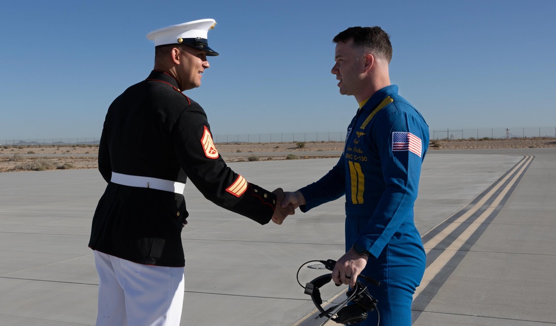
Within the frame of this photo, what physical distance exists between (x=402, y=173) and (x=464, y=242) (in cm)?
585

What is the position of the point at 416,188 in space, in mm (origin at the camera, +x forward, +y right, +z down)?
(2434, 635, 118)

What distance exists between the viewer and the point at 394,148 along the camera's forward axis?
2361 mm

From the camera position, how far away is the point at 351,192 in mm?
2689

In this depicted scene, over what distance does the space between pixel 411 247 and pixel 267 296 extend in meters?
2.71

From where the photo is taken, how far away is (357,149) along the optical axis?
262 cm

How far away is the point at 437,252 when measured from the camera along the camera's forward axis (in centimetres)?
697

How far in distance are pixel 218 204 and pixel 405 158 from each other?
3.08 ft

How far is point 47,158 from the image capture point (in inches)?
2094

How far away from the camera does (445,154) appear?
47.4m

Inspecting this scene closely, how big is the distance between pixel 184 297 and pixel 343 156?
2.72m

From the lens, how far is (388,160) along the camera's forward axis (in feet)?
7.73

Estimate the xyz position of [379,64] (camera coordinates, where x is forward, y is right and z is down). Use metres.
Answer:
(2.67, 0.51, -0.50)

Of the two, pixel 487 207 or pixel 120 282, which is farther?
pixel 487 207

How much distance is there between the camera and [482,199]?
12852 millimetres

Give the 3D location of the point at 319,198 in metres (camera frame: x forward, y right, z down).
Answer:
(3.27, 0.26, 0.22)

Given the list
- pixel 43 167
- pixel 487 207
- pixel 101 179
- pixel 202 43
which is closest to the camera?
pixel 202 43

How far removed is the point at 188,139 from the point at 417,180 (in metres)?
1.07

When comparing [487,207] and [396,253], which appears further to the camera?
[487,207]

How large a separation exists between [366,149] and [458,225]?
7096 millimetres

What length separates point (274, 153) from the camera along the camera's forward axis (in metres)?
67.7

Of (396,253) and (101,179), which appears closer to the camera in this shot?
(396,253)

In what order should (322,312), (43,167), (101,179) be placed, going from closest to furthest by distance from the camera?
(322,312) → (101,179) → (43,167)
